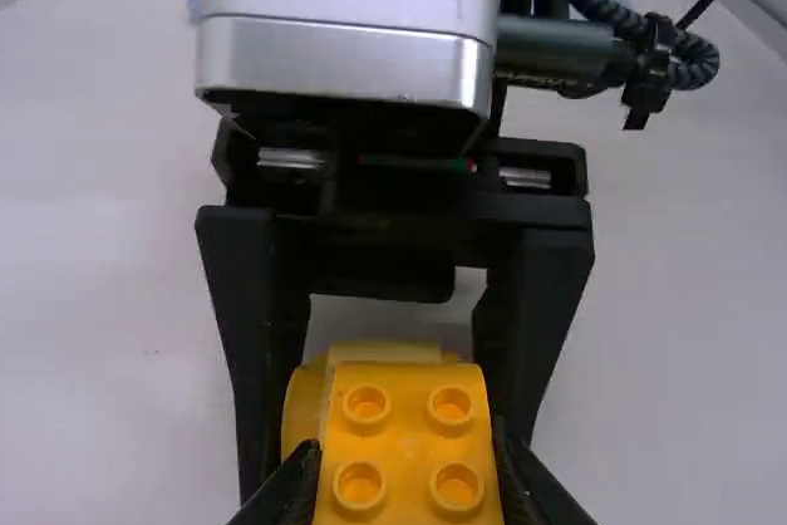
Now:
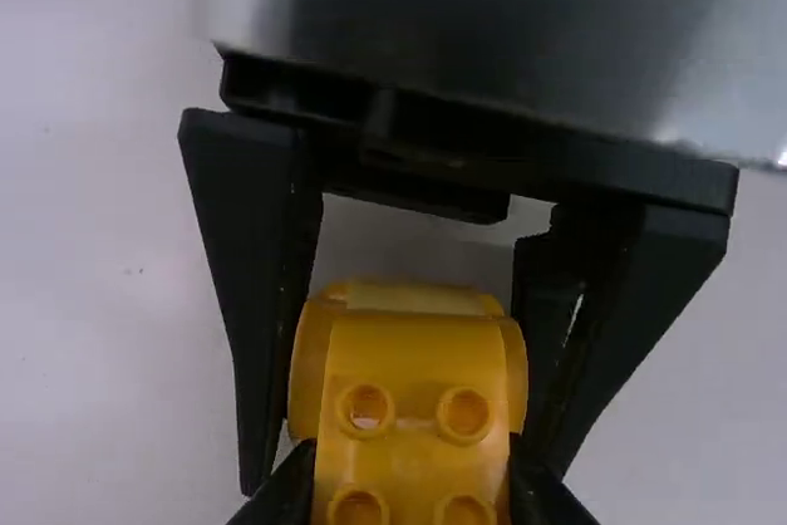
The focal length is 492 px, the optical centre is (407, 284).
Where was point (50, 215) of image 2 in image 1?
[94, 333]
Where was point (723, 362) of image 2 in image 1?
[655, 396]
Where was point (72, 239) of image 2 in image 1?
[107, 348]
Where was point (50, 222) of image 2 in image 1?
[93, 338]
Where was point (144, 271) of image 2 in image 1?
[161, 366]
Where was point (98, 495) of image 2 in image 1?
out of view
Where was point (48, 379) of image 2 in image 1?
[75, 453]
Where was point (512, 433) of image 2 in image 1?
on the gripper
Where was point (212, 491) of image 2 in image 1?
out of view
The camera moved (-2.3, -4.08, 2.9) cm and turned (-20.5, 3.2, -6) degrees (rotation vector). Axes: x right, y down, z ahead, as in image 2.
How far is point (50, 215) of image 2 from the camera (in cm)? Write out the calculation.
Match in image 1: (94, 333)
Lens distortion: small
With the camera's turn undone = (94, 333) rotated by (20.5, -3.2, 6) degrees = (45, 114)
Parallax in y = 114 - 215 = -101 px
Pixels from centre = 114 - 284 = -170 px
Depth = (focal length * move down - pixels from centre * move ahead) / parallax = (492 * (-4.08) - (-170) * 2.9) / (-101) = (-2007.36 - (-493)) / (-101) = -1514.36 / (-101) = 15.0 cm
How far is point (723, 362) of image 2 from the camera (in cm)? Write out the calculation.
Match in image 1: (655, 396)
Lens distortion: small
With the camera's turn undone = (655, 396) rotated by (20.5, -3.2, 6) degrees = (613, 240)
Parallax in y = 240 - 362 = -122 px
Pixels from centre = 240 - 284 = -44 px
Depth = (focal length * move down - pixels from centre * move ahead) / parallax = (492 * (-4.08) - (-44) * 2.9) / (-122) = (-2007.36 - (-127.6)) / (-122) = -1879.76 / (-122) = 15.4 cm
